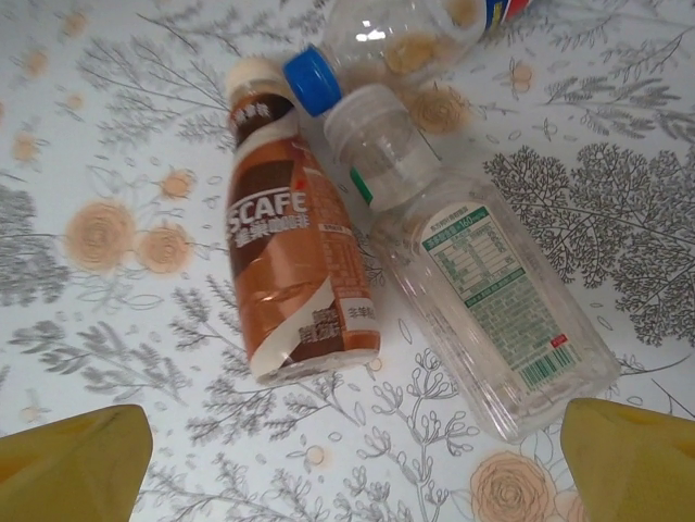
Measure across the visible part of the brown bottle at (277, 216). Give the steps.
True size ≈ 5.1 cm
Endpoints: (227, 228), (342, 203)
Size in the image = √((342 - 227)² + (228 - 203)²) = 118 px
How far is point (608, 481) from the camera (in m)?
0.079
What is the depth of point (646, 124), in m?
0.227
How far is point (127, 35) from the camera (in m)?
0.266
